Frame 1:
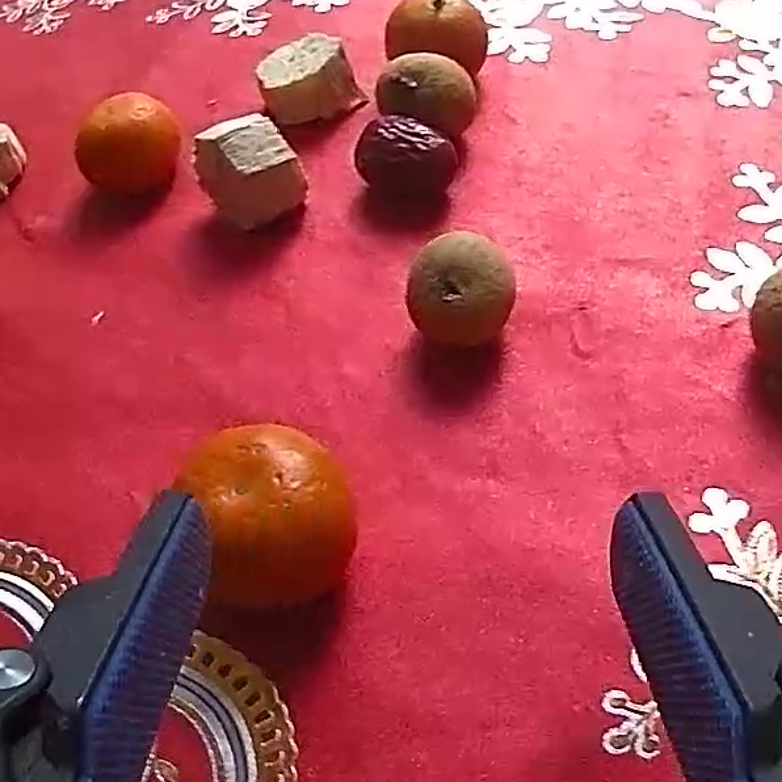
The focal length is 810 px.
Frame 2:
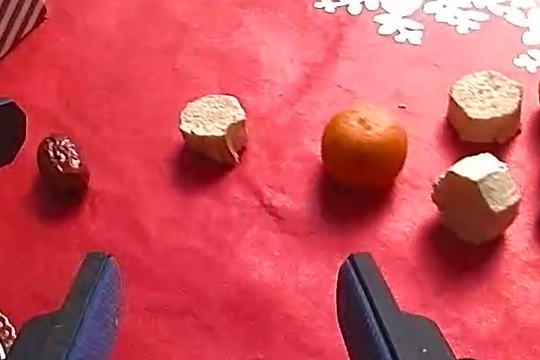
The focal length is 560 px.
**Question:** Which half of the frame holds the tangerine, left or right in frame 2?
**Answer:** right

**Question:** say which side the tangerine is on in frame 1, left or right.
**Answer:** left

